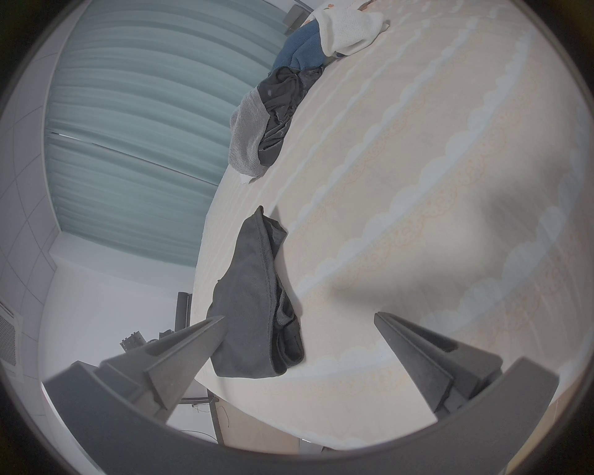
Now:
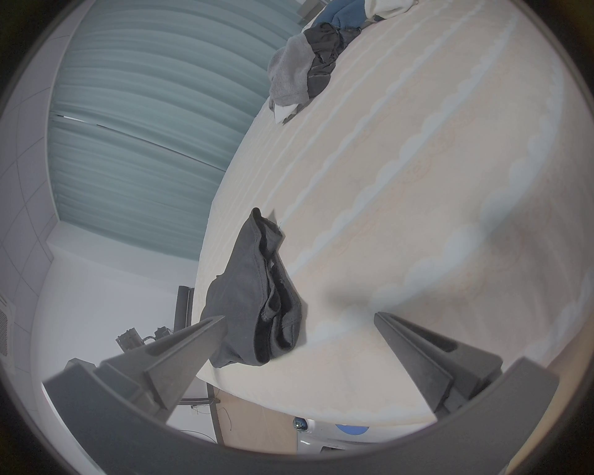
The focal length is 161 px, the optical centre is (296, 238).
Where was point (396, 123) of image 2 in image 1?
[288, 266]
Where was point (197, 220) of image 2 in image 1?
[194, 231]
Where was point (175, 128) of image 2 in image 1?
[168, 146]
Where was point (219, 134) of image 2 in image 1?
[210, 152]
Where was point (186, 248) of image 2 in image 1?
[184, 256]
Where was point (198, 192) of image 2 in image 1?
[193, 206]
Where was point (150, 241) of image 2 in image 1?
[149, 250]
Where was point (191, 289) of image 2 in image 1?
[190, 295]
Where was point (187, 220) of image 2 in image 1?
[184, 231]
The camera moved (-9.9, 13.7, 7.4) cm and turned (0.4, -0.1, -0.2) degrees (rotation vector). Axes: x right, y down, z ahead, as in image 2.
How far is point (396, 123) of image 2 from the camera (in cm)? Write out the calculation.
Same point in image 1: (288, 266)
Lens distortion: too large to triangulate
Depth: about 11.0 cm
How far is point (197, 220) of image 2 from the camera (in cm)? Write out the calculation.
Same point in image 1: (194, 231)
Lens distortion: too large to triangulate
Depth: about 180.0 cm
